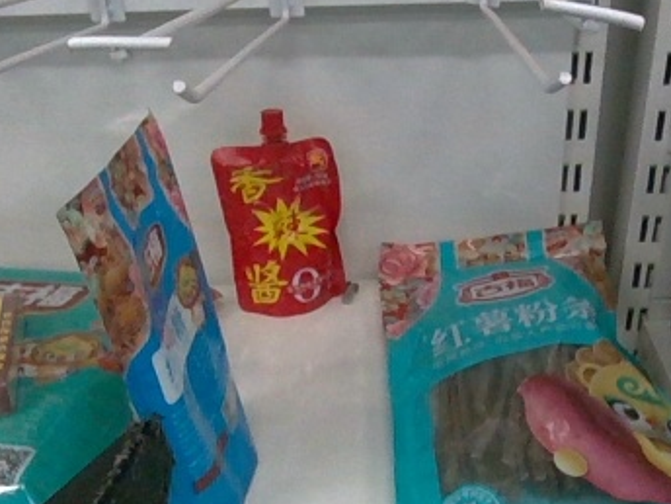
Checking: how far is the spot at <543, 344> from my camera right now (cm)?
Around 54cm

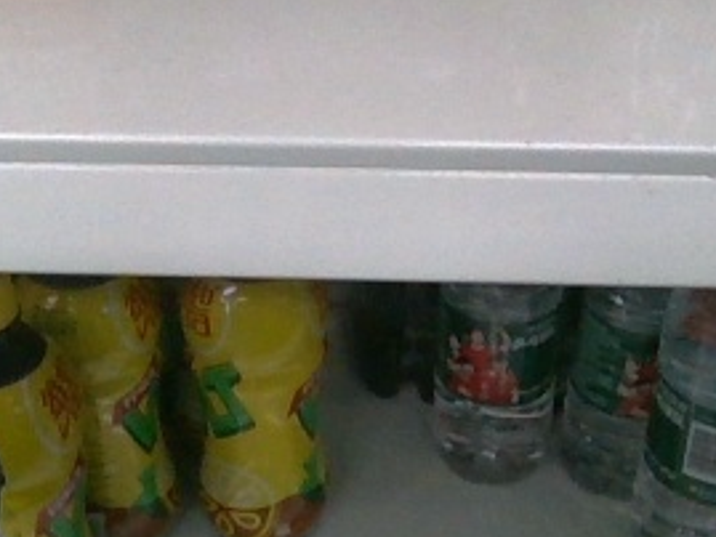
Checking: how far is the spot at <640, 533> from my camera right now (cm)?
Around 56cm

